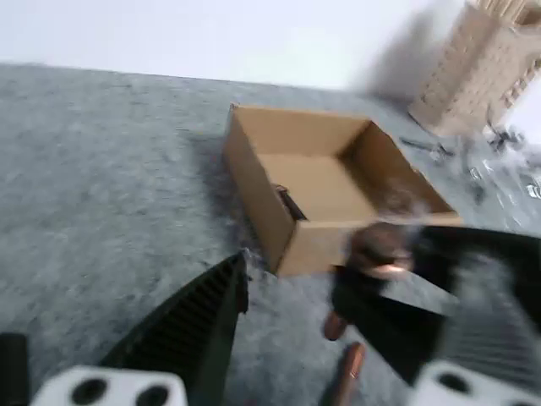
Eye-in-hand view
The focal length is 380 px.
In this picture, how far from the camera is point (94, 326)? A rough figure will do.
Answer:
Approximately 8 in.
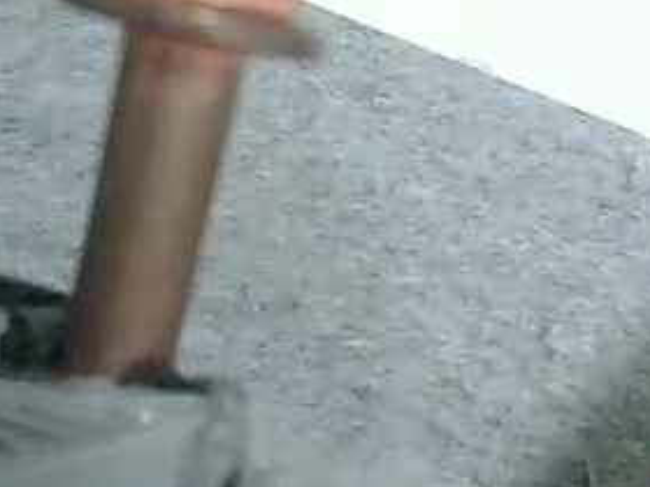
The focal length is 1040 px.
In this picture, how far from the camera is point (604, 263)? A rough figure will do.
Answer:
Approximately 15 in.
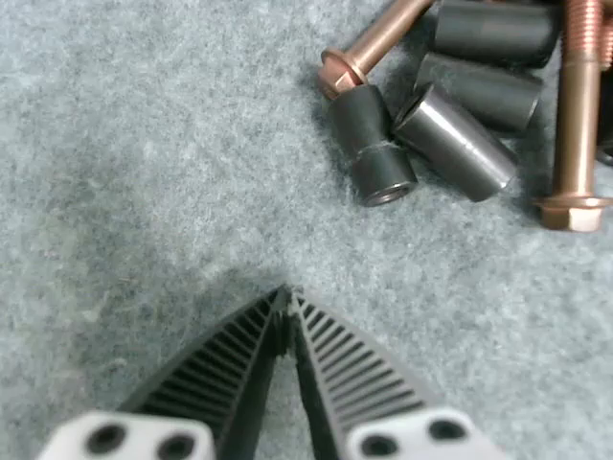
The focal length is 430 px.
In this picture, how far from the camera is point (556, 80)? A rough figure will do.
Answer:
Approximately 5 in.
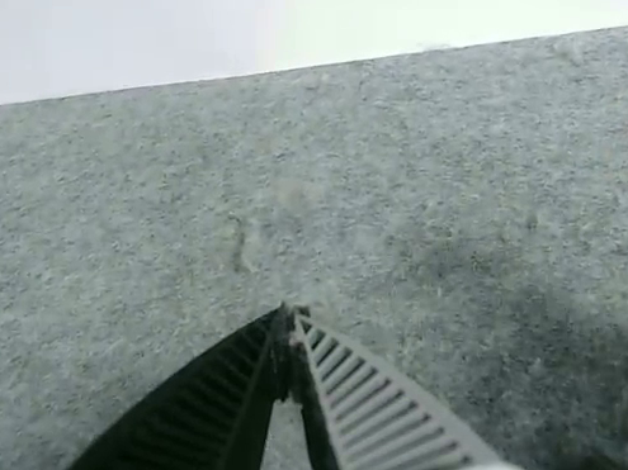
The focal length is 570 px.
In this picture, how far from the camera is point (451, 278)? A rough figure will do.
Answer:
Approximately 10 in.
